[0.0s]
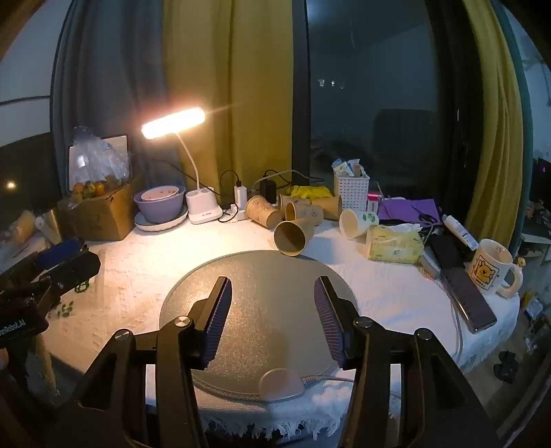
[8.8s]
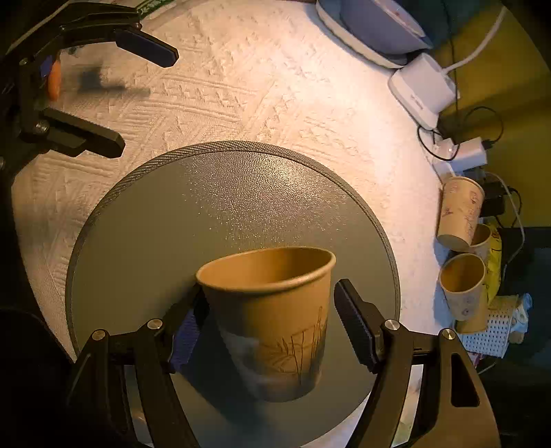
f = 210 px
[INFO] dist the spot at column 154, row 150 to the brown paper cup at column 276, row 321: 5 inches
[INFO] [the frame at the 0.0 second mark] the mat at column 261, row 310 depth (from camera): 12 inches
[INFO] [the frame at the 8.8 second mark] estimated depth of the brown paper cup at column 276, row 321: 3 inches
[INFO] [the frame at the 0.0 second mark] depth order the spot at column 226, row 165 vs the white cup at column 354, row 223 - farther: the spot at column 226, row 165
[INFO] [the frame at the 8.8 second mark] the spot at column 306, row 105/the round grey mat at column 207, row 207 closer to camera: the round grey mat at column 207, row 207
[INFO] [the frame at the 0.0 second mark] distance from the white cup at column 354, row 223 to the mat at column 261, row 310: 11 inches
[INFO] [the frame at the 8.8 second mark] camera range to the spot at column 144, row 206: 5 inches
